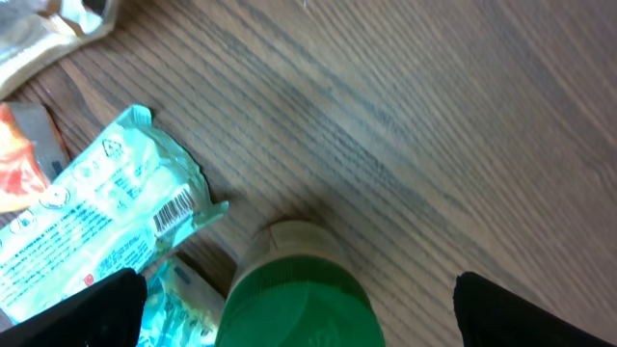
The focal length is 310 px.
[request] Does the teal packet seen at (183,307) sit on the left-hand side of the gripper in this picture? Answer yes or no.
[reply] Yes
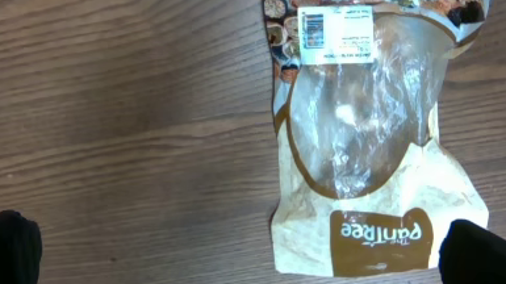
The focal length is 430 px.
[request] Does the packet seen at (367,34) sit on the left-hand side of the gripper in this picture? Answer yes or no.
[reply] No
